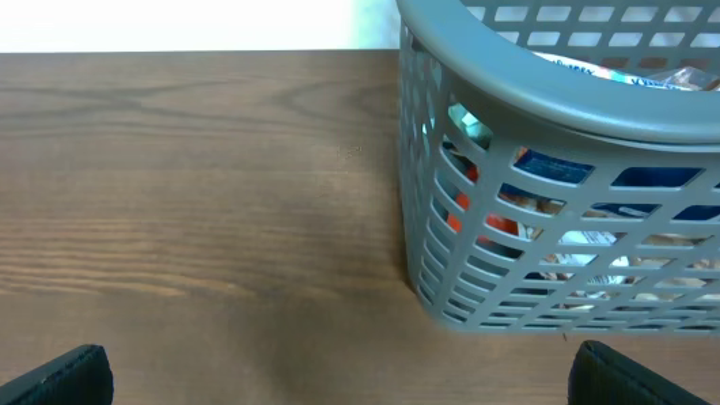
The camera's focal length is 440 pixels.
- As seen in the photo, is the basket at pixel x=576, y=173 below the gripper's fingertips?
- No.
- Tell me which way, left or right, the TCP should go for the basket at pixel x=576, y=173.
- Horizontally, the basket at pixel x=576, y=173 is offset from the gripper to the right.
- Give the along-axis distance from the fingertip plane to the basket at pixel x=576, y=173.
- Along the tool axis, the basket at pixel x=576, y=173 sits beyond the tool tip by 0.084 meters.
